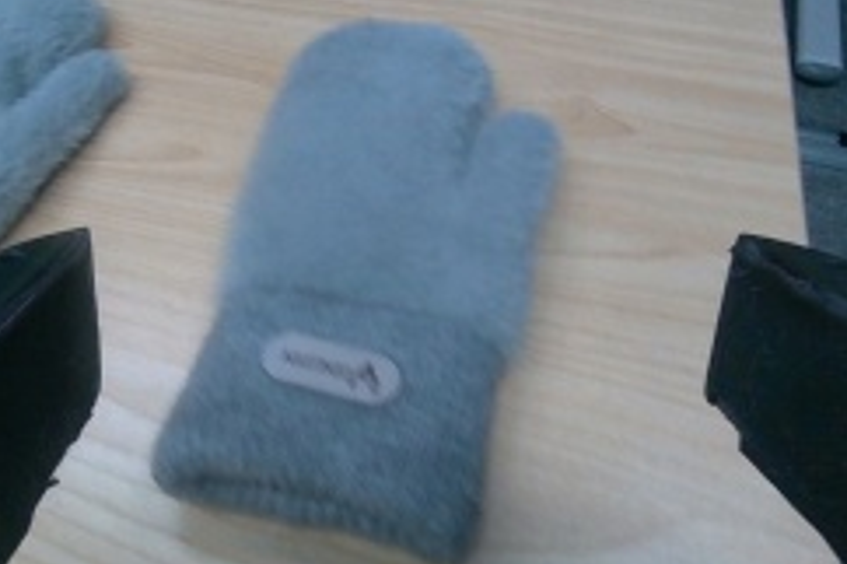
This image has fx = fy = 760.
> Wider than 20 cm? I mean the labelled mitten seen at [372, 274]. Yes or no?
No.
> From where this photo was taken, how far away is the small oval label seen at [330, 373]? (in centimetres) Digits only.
20.0
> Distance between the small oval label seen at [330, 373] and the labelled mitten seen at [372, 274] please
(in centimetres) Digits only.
3.8
